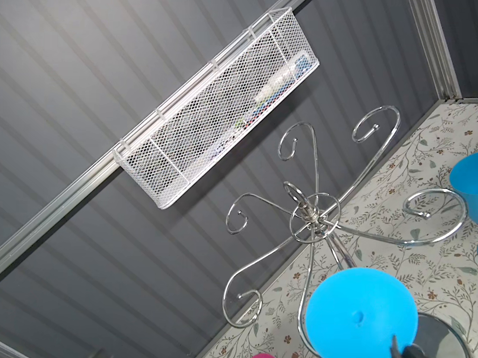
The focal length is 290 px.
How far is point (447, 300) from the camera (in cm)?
47.2
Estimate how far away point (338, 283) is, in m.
0.229
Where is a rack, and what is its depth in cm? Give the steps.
Location: (212, 112)
Edge pixels: (136, 181), (301, 29)
Size in the image = √((301 - 136)² + (181 - 29)²) = 224 px
True size ≈ 38.3 cm
Distance = focal length × true size / size in the image = 290 × 38.3 / 224 = 49.6 cm
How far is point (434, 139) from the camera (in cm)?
73.3
